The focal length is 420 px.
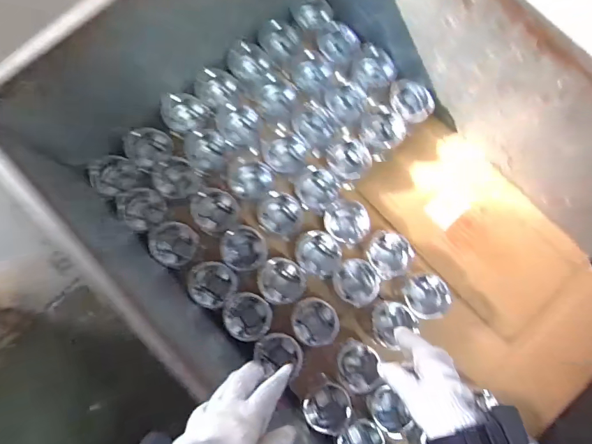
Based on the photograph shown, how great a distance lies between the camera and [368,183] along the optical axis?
1079 mm

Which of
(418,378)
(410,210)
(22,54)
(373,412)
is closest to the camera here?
(418,378)

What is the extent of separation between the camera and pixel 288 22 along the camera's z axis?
988 millimetres

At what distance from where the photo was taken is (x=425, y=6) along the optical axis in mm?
757

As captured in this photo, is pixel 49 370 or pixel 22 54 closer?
pixel 22 54

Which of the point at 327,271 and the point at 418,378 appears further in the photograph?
the point at 327,271

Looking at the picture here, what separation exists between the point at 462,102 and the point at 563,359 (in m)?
0.554

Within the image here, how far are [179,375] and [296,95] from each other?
0.664 metres

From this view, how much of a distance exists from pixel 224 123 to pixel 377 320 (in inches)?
21.56

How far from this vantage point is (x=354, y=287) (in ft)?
2.848

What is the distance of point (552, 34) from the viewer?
57.9 centimetres

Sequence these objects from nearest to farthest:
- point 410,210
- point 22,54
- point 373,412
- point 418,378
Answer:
point 418,378 < point 22,54 < point 373,412 < point 410,210

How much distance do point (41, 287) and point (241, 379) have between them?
1.062m

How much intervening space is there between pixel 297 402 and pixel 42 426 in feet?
3.183

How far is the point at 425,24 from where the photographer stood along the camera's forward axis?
791mm

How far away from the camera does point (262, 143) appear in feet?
3.135

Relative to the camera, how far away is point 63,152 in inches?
32.19

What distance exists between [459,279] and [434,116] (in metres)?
0.375

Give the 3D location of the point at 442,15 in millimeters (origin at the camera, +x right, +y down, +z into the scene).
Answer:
(263, -372, 753)

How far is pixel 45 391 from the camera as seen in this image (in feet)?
4.276

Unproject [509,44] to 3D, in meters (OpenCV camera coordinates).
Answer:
(0.348, -0.290, 0.682)

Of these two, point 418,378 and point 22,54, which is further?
point 22,54

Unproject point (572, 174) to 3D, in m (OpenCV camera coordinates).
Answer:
(0.537, -0.093, 0.808)
